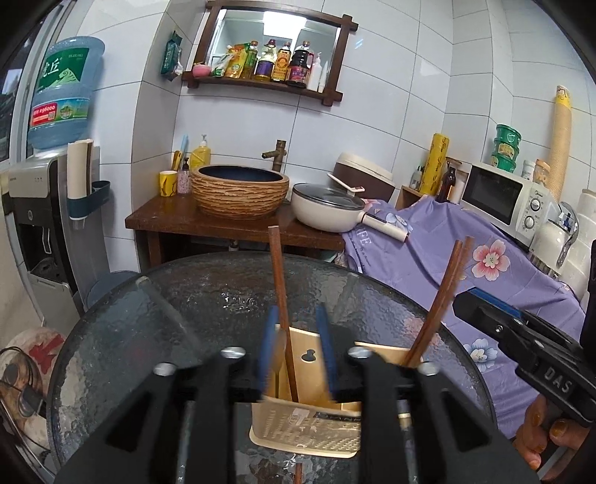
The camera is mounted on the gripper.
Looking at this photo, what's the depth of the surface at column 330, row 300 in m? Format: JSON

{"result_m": 0.492}

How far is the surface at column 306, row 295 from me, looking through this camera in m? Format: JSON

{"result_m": 0.493}

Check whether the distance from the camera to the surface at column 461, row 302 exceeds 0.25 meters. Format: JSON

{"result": false}

